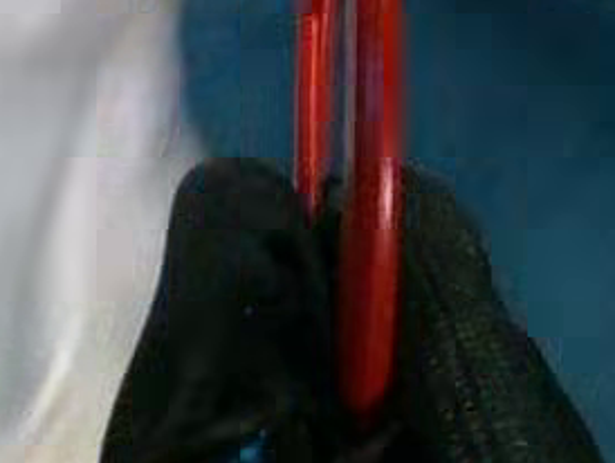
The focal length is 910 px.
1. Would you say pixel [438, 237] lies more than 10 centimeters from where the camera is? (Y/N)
N
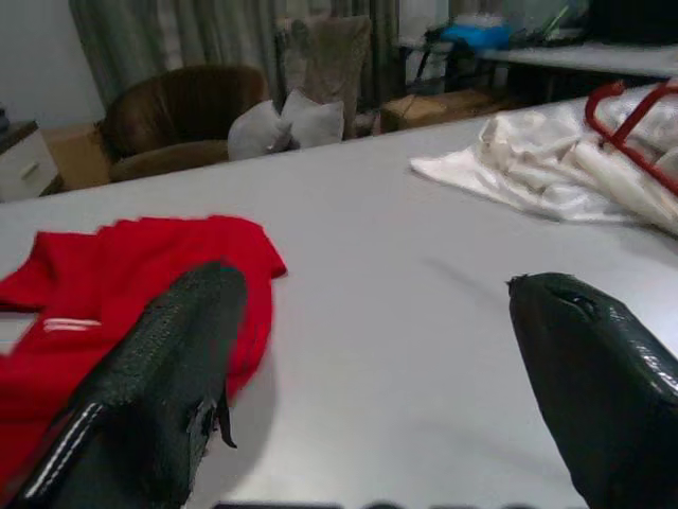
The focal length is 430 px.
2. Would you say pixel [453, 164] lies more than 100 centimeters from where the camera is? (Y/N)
N
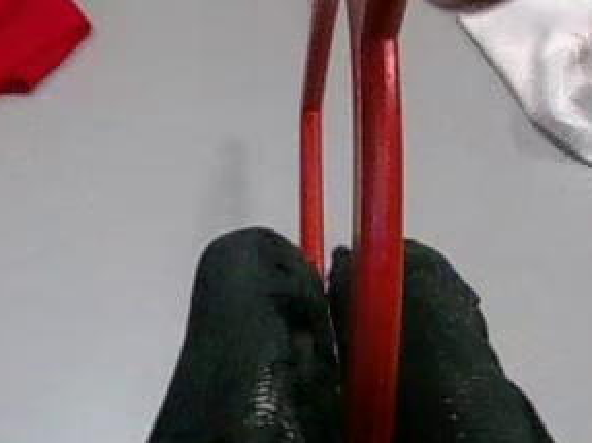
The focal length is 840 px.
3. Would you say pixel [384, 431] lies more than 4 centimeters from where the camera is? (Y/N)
Y
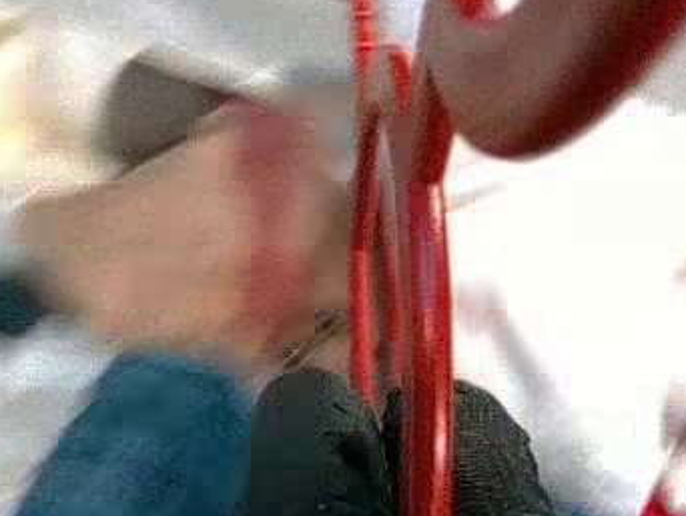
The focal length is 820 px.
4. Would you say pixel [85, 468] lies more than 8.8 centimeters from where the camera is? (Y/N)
Y
